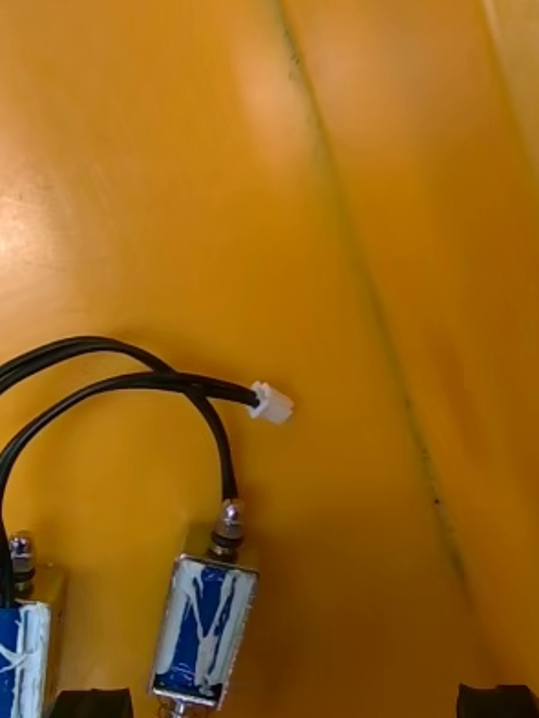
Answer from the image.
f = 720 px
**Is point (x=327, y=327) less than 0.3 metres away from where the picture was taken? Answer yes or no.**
yes

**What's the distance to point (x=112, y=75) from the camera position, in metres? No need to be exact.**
0.13 metres

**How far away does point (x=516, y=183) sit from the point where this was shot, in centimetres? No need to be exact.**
8 centimetres

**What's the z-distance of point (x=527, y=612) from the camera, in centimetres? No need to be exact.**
12 centimetres

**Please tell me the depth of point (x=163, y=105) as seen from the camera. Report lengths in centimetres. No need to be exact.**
13 centimetres

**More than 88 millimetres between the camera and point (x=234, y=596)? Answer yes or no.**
yes

